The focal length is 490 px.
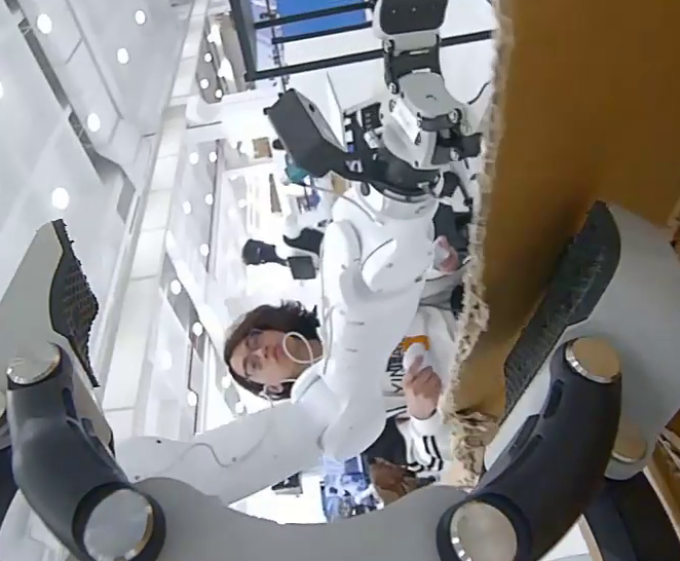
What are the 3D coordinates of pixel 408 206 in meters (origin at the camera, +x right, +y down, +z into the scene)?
(0.054, -0.063, 0.420)

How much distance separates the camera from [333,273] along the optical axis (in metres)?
0.515

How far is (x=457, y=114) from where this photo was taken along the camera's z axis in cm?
35.1

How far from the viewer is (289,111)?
0.354m

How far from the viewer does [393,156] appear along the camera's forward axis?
1.293ft

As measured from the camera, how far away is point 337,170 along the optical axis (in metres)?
0.357

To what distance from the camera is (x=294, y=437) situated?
69.6 centimetres

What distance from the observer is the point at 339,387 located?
670 millimetres

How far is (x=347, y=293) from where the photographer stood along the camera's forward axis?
0.513 metres

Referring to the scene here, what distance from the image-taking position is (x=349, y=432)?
71.6cm
